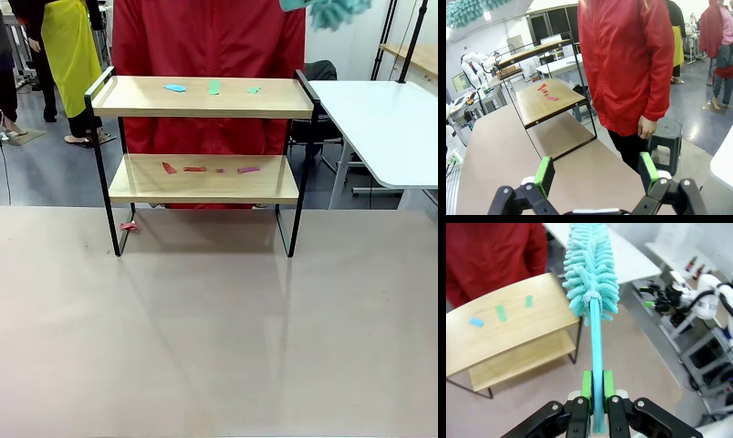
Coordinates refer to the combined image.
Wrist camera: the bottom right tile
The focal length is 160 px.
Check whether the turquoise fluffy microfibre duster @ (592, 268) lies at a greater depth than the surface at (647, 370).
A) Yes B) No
B

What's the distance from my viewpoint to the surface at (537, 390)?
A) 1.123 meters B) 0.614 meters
B

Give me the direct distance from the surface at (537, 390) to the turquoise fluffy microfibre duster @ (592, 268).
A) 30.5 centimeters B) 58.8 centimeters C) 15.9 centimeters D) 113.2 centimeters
B

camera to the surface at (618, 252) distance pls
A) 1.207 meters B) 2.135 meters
A

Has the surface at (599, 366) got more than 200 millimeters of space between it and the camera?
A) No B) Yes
A

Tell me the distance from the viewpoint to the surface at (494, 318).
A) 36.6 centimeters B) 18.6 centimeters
A

